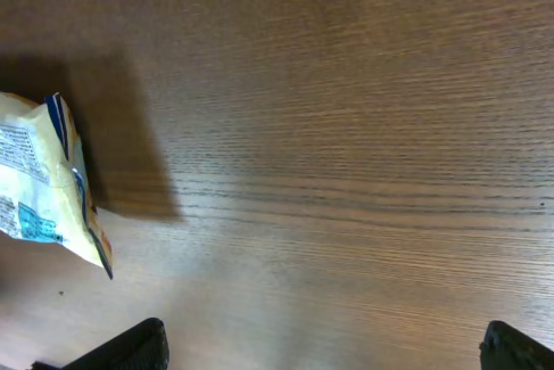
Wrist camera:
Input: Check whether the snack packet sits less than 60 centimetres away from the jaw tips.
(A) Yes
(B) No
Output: (A)
